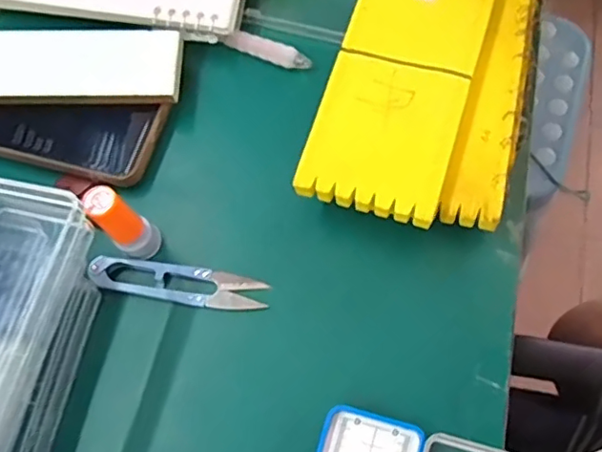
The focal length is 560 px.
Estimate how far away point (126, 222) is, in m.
0.296
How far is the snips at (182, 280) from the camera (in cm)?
32.3
